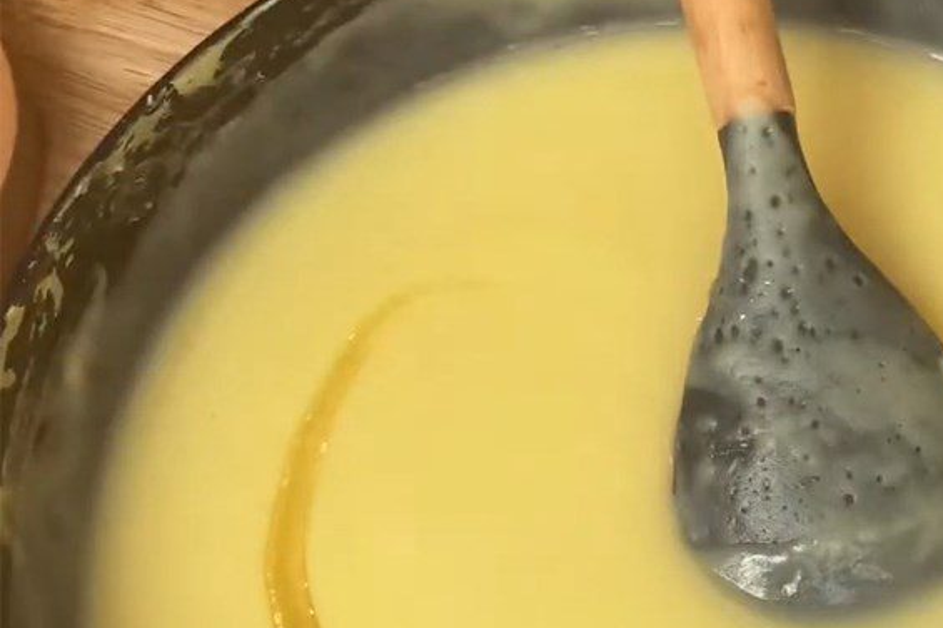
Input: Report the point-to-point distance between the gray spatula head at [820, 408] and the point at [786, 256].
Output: The gray spatula head at [820, 408] and the point at [786, 256] are 1.3 inches apart.
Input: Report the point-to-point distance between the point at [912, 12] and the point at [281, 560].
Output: The point at [912, 12] and the point at [281, 560] are 7.4 inches apart.
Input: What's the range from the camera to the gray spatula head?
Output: In camera coordinates, the gray spatula head has a depth of 20.3 inches.
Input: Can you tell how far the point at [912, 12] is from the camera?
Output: Along the camera's viewing axis, the point at [912, 12] is 22.8 inches out.
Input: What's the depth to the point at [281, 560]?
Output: The scene depth at the point at [281, 560] is 21.4 inches.
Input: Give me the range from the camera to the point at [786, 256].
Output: The range from the camera to the point at [786, 256] is 20.4 inches.
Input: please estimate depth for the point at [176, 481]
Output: Relative to the camera, the point at [176, 481] sits at a depth of 21.9 inches.
